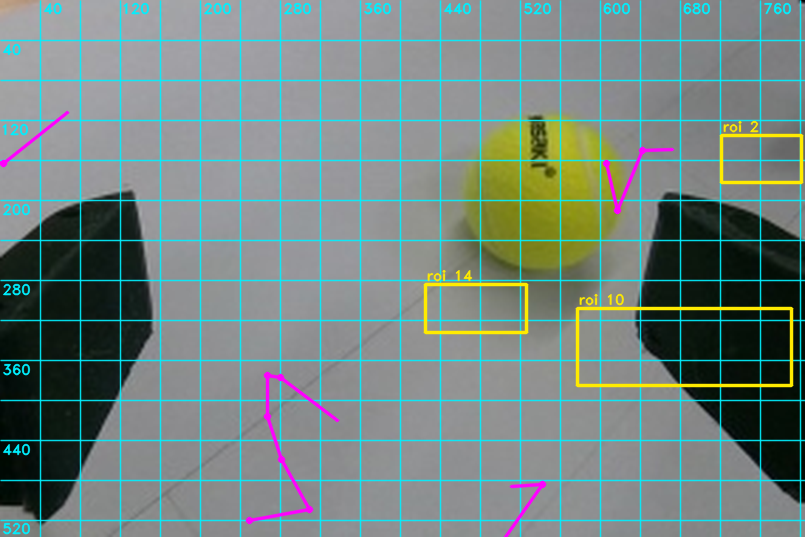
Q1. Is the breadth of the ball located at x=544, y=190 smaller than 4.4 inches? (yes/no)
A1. yes

